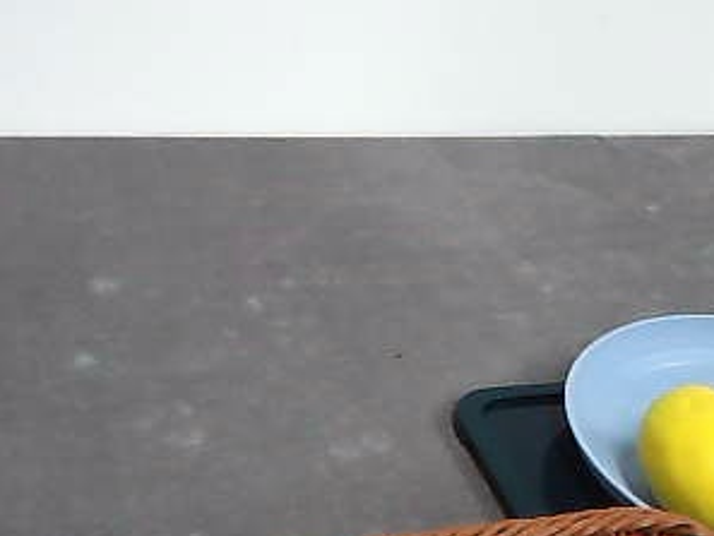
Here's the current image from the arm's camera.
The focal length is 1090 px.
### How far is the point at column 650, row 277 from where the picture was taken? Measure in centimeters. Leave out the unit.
70.3

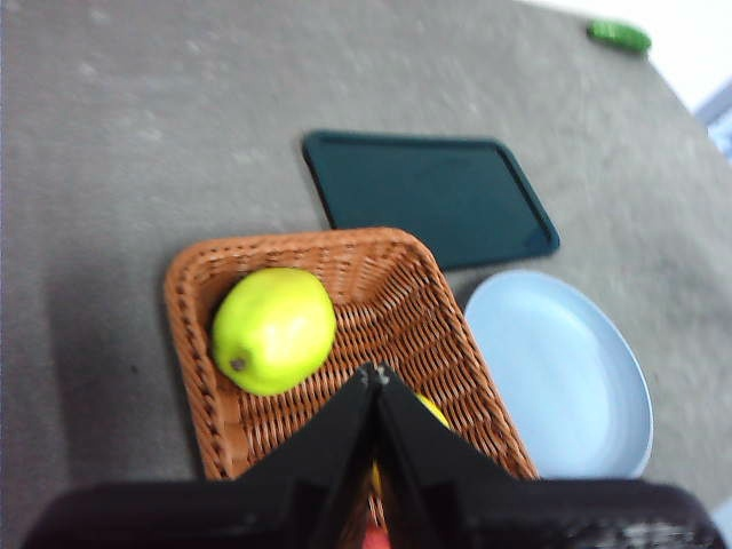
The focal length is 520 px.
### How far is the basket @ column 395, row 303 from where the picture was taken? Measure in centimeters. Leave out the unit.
41.5

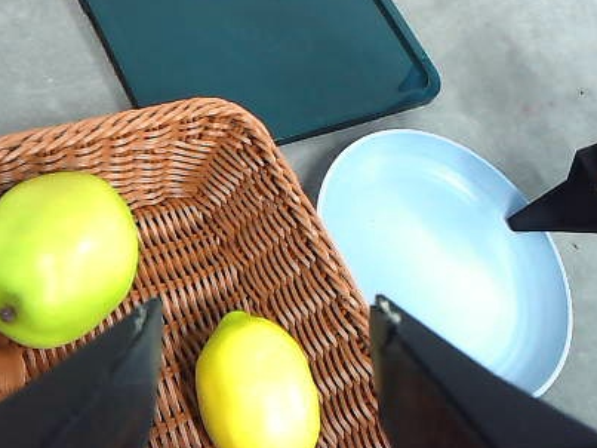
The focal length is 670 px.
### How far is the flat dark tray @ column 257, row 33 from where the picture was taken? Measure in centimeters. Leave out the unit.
50.7

